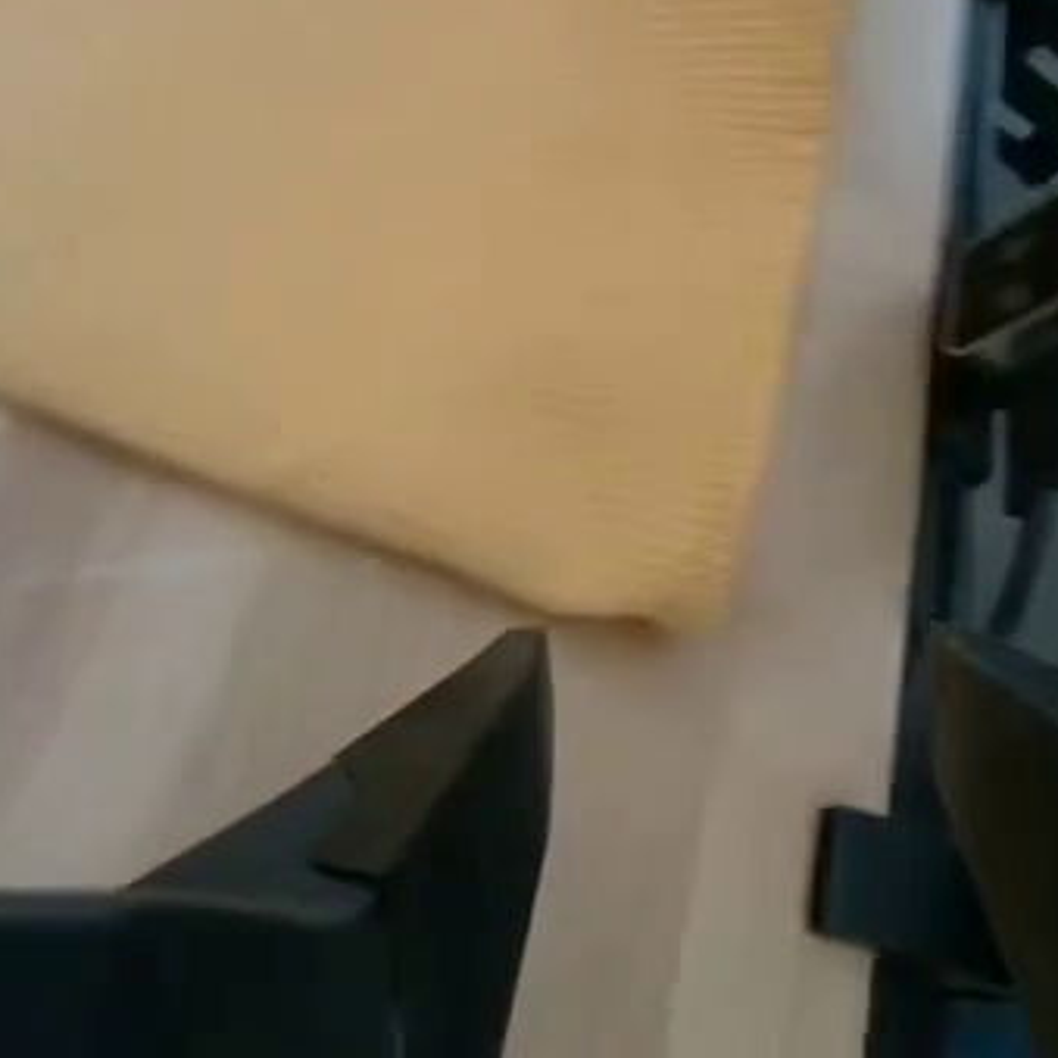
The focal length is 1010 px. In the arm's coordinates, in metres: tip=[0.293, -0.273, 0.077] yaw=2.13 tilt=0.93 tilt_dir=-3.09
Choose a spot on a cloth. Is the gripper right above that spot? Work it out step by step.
Cloth: at (335, 204)
Going straight down, the gripper lands at: (439, 787)
Error right in the picture ≈ -0.031 m
Error up in the picture ≈ 0.113 m
Picture right, in the arm's axes = (cos(yaw), sin(yaw)) = (cos(2.13), sin(2.13)) = (-0.531, 0.848)
Picture up, in the arm's axes = (-sin(yaw), cos(yaw)) = (-0.848, -0.531)
Move = error right × picture right + error up × picture up = -0.031 × (-0.531, 0.848) + 0.113 × (-0.848, -0.531) = (-0.079, -0.086) m
Goal = tip + move = (0.293, -0.273) + (-0.079, -0.086) = (0.214, -0.359) m
Distance to move = √((-0.079)² + (-0.086)²) = 0.117 m
Lined up (within 0.02 m)? 0.117 ≥ 0.02, so no
